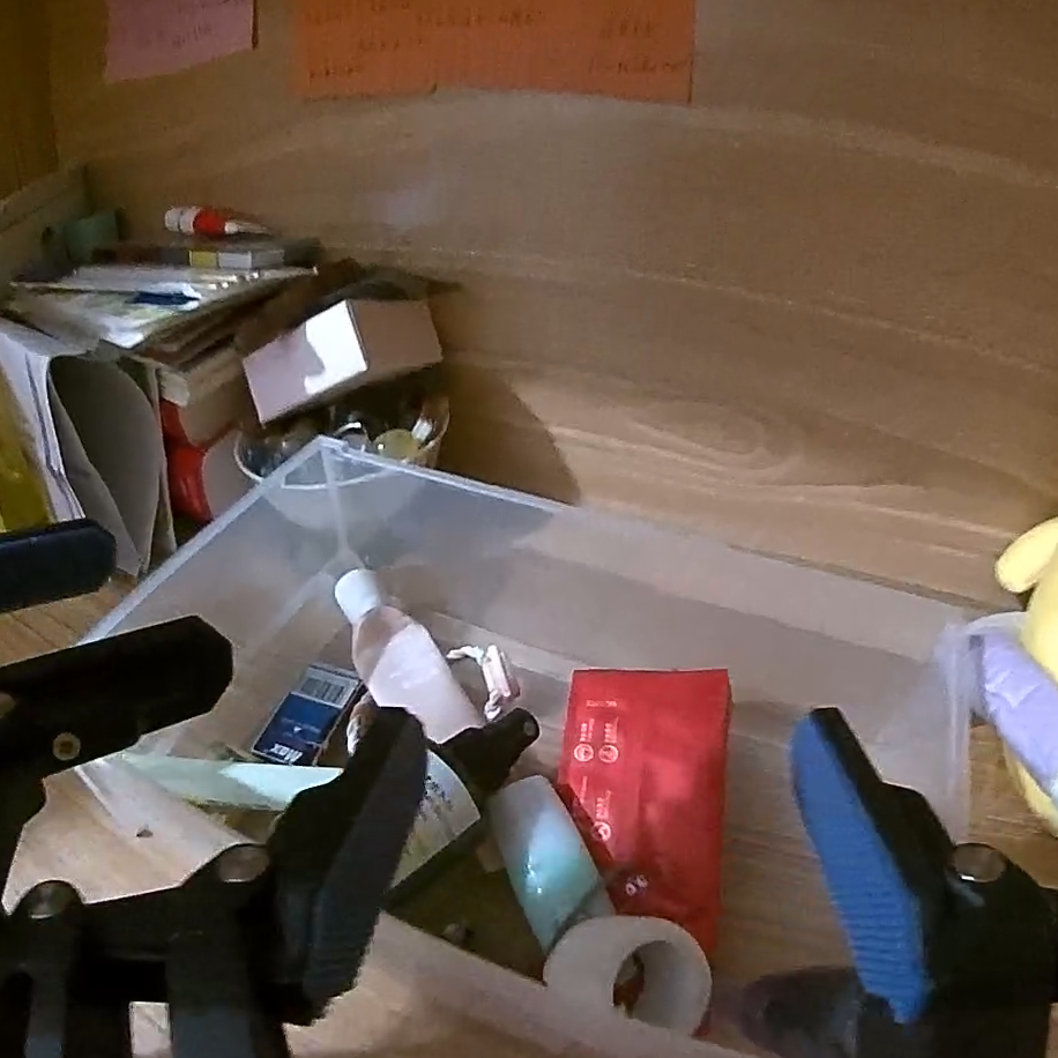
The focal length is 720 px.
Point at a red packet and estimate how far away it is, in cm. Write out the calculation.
Location: (646, 736)
Endpoints: (573, 806), (723, 814)
Size in the image = √((723 − 573)² + (814 − 806)²) = 150 px
Physical size ≈ 4.8 cm
Distance from the camera = focal length × physical size / size in the image = 720 × 4.8 / 150 = 23.0 cm
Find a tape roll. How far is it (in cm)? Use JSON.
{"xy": [588, 960], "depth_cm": 16.2}
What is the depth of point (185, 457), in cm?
31.7
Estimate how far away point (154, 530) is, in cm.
32.8
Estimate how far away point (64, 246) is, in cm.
35.0
